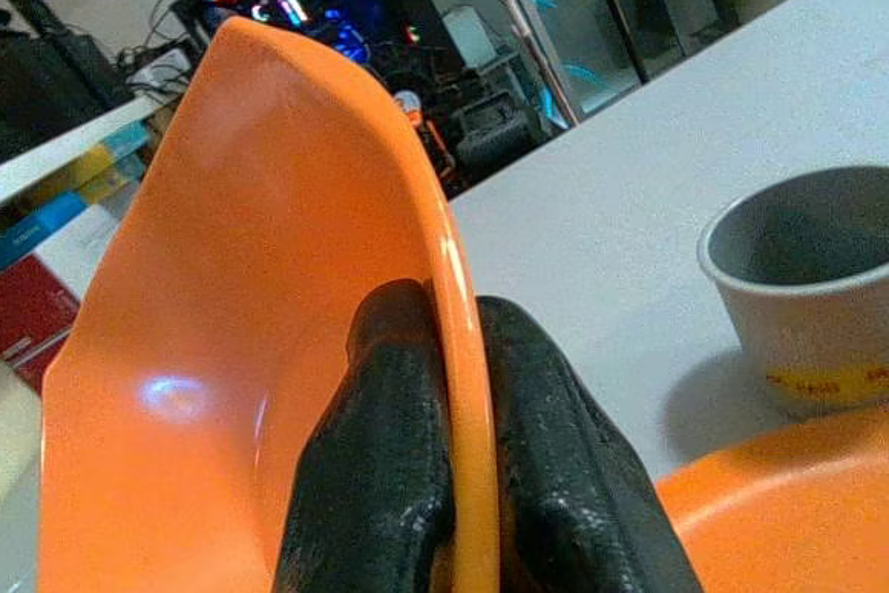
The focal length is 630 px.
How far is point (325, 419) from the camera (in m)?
0.065
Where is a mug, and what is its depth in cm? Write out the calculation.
Position in the image: (794, 255)
Opposite edges: (793, 178), (793, 414)
Apparent size = 414 - 178 = 236 px
True size: about 9.2 cm
Depth = focal length * true size / apparent size = 630 * 9.2 / 236 = 24.6 cm
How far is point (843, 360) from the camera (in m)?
0.209
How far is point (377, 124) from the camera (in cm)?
7.9
